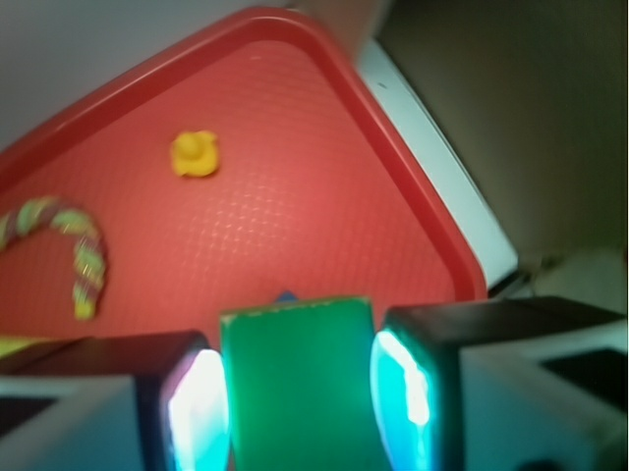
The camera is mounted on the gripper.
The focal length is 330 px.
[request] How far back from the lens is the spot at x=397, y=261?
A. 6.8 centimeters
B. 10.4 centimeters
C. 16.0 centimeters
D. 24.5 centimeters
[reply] D
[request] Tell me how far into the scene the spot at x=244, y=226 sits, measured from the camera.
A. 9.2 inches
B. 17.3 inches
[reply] A
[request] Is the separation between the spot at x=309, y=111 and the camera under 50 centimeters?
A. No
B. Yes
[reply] B
